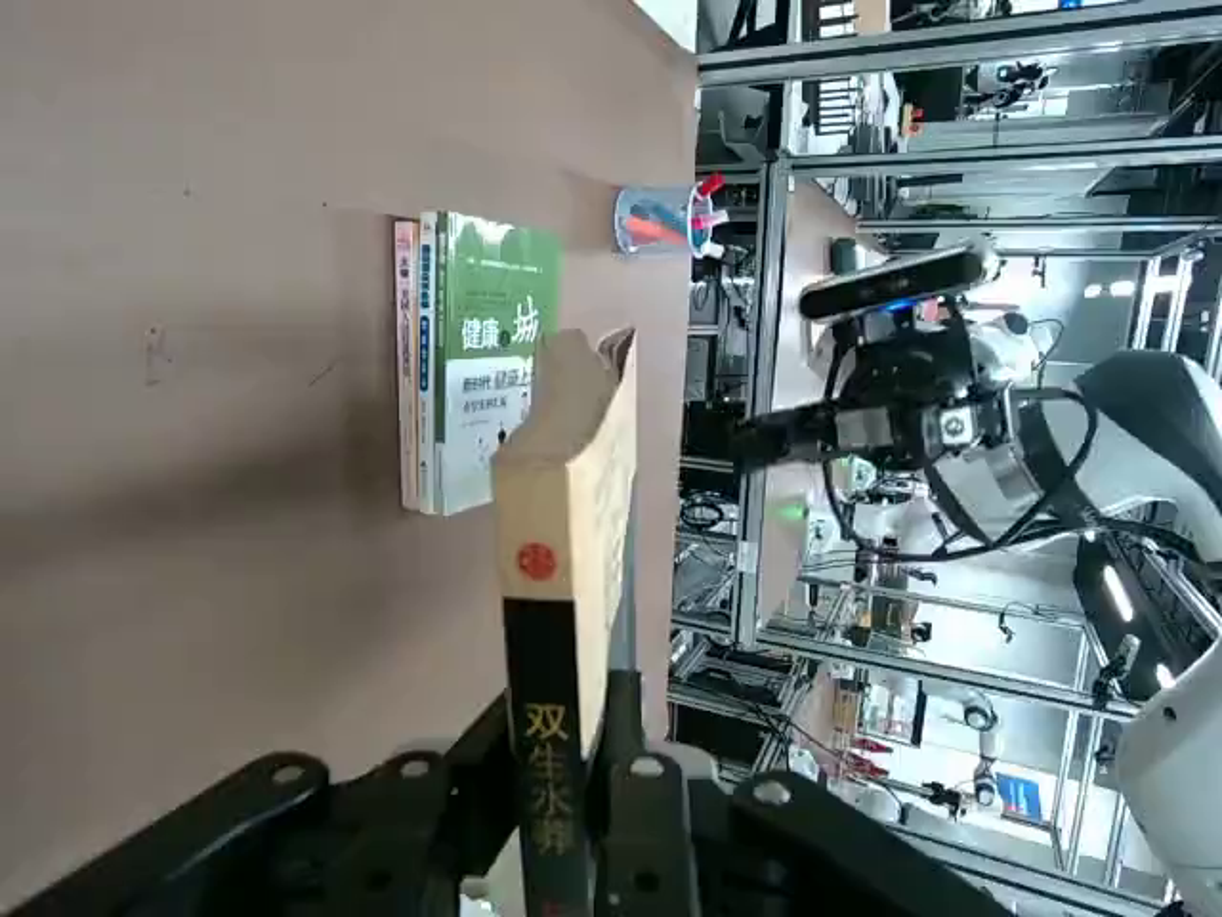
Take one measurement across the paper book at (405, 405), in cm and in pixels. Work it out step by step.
True size ≈ 22.7 cm
Endpoints: (405, 220), (405, 507)
Apparent size = 507 - 220 = 287 px
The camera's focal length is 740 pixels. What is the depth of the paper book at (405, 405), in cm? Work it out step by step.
Distance = focal length · true size / apparent size = 740 · 22.7 / 287 = 58.5 cm
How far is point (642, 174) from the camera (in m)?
0.969
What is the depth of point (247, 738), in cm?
49.3
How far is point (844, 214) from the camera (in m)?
2.388
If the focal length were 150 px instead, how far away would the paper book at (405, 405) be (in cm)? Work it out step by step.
Distance = focal length · true size / apparent size = 150 · 22.7 / 287 = 11.9 cm
